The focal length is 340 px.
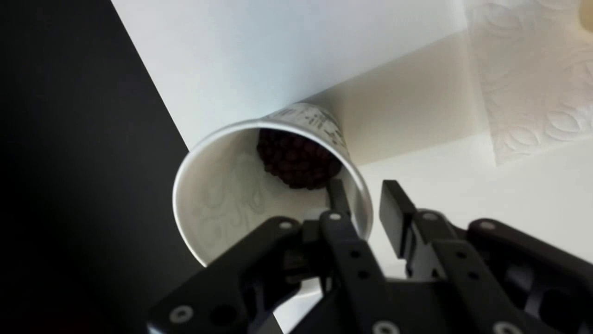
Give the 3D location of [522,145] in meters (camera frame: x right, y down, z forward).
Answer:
(0.153, -0.015, 0.233)

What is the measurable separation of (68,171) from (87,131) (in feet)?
0.331

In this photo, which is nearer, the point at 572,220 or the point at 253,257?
the point at 253,257

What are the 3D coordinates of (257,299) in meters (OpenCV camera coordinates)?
(-0.012, 0.039, 0.102)

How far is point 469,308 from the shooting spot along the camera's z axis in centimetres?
7.5

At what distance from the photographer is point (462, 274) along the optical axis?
0.089 metres

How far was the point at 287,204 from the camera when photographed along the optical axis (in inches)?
9.46

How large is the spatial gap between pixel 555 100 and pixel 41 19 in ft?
2.294

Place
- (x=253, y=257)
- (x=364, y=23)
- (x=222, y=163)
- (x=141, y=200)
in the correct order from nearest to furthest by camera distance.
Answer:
(x=253, y=257) < (x=222, y=163) < (x=364, y=23) < (x=141, y=200)

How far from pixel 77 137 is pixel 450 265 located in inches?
27.18

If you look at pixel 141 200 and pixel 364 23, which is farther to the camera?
pixel 141 200

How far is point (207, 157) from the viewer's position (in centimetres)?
16.3

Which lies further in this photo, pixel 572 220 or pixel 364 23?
pixel 572 220

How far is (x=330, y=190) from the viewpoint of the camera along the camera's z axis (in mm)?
155

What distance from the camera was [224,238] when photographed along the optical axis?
176 mm

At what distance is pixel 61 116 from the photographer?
60.5 cm

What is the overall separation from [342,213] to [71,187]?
69.7cm

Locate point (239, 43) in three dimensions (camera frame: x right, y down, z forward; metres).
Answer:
(-0.041, -0.086, 0.236)

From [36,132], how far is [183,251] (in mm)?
344

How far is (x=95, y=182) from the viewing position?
0.645 m

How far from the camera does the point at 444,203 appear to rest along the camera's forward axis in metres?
0.256

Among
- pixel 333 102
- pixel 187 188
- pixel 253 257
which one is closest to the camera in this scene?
pixel 253 257

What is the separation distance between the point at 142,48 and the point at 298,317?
266 mm
